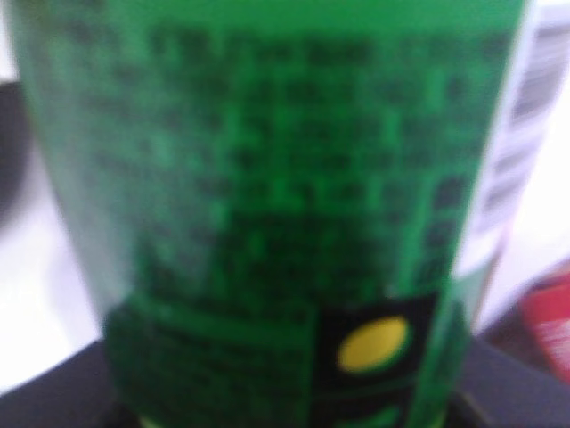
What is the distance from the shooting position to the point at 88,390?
6.5cm

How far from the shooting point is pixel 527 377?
6.8cm

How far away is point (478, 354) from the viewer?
0.073 m

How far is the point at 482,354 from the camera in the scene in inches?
2.88

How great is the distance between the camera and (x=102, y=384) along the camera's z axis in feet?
0.219
